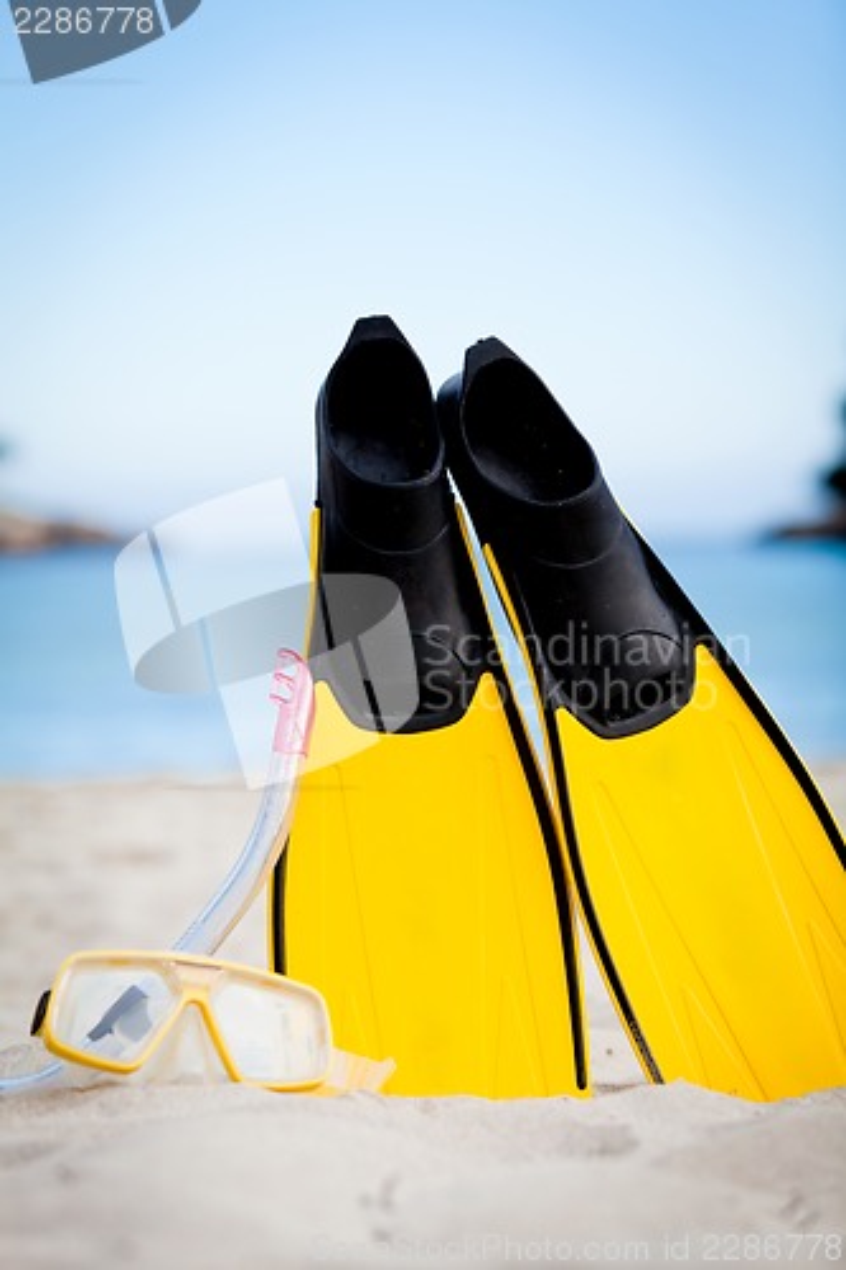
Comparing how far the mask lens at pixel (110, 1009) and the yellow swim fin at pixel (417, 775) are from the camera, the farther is the yellow swim fin.
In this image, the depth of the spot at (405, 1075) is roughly 1.15m.
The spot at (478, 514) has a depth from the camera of 1.27m.
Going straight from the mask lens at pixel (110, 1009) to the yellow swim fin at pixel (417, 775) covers 0.31m.
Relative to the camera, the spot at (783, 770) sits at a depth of 1.26m.
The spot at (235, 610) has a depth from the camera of 1.32m.
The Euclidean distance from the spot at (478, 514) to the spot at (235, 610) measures 0.19m.
